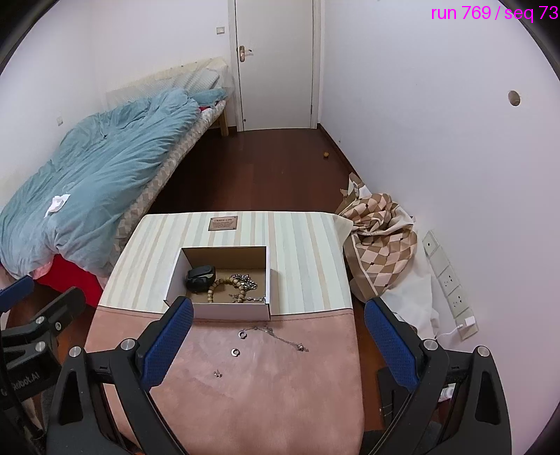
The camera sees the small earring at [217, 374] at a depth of 29.8 cm.
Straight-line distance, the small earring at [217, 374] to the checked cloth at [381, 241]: 76.2 cm.
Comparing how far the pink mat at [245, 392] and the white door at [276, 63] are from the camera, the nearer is the pink mat.
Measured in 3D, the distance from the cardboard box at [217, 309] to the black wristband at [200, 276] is 8.2 cm.
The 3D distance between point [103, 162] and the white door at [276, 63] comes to 199.5 cm.
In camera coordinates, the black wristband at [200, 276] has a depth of 38.3 cm.
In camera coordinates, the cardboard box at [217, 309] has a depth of 33.1 cm.
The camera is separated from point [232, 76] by 174.7 cm.
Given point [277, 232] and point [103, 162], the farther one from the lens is point [103, 162].
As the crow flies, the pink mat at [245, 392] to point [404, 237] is 74.4 cm.
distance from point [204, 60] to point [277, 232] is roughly 217.9 cm
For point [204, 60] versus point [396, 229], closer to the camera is point [396, 229].
